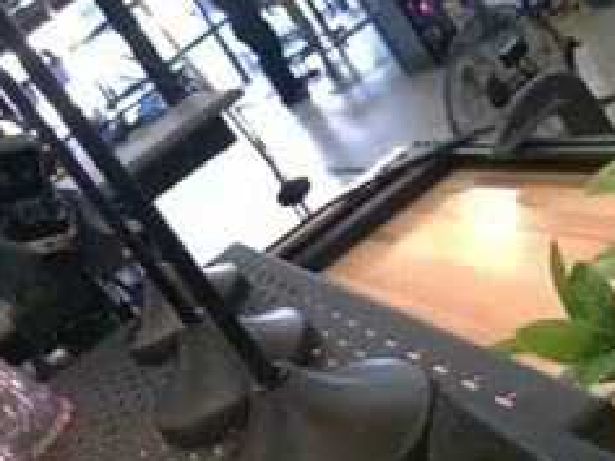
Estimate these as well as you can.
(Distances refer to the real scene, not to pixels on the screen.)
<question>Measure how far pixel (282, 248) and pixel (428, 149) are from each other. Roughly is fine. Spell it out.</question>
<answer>seventeen centimetres</answer>
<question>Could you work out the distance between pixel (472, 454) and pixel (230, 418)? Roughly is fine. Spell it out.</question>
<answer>nineteen centimetres</answer>
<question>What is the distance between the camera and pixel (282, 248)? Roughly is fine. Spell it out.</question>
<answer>eighty-six centimetres</answer>
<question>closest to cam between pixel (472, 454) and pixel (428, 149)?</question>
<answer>pixel (472, 454)</answer>
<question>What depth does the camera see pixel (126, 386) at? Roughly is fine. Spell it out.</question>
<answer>thirty-nine centimetres</answer>
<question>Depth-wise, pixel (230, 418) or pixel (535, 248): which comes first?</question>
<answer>pixel (230, 418)</answer>
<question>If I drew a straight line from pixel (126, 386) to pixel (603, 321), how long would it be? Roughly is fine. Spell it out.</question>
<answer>twenty-two centimetres</answer>
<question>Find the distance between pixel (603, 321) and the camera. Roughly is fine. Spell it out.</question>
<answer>twenty-five centimetres</answer>
